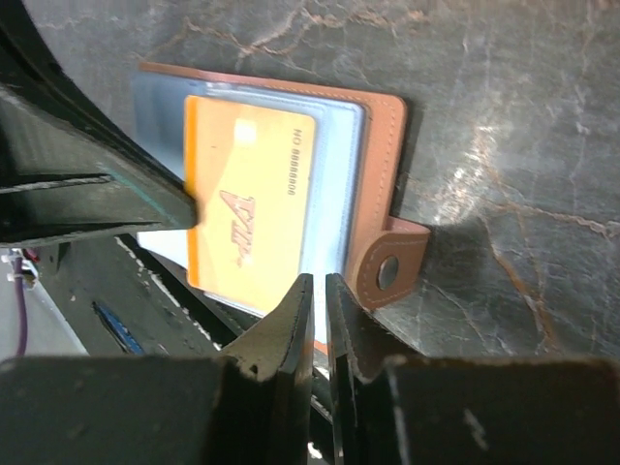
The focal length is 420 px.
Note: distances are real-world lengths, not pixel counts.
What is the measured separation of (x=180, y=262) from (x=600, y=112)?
7.56 inches

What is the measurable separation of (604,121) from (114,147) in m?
0.163

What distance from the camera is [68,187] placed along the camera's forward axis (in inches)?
6.71

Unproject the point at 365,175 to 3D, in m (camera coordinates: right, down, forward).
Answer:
(0.020, -0.020, 0.145)

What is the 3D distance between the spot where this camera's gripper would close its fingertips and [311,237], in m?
0.019

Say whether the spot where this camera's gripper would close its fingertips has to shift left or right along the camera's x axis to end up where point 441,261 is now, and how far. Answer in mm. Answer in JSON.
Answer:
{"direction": "right", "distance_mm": 40}

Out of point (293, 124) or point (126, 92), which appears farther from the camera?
point (126, 92)

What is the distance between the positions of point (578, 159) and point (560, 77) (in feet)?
0.075

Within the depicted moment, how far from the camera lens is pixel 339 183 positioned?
149mm

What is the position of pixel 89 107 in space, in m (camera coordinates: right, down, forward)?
(-0.090, -0.051, 0.174)

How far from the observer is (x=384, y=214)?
0.144 metres

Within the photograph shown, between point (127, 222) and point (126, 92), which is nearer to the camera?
point (127, 222)

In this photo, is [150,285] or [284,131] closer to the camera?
[284,131]

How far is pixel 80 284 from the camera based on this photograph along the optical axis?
0.329 meters

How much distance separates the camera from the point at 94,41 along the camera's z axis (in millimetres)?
279

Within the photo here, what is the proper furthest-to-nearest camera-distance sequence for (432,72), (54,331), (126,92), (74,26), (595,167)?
(54,331)
(74,26)
(126,92)
(432,72)
(595,167)

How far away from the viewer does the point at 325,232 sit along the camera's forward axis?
156 millimetres

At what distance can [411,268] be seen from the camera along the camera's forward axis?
0.140m

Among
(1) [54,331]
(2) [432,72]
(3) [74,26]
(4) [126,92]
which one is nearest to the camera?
(2) [432,72]

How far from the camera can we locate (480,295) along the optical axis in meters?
0.131

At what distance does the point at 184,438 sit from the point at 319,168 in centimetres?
12.7

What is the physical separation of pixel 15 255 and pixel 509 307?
46.7cm

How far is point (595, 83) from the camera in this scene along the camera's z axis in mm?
105

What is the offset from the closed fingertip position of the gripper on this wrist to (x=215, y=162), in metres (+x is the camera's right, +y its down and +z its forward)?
(-0.041, -0.046, 0.018)

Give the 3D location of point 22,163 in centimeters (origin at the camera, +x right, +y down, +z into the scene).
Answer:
(-11.2, -2.7, 16.6)

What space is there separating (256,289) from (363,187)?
0.220 ft

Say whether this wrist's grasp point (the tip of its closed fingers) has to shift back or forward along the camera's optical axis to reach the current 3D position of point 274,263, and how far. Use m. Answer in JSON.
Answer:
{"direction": "forward", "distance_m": 0.022}
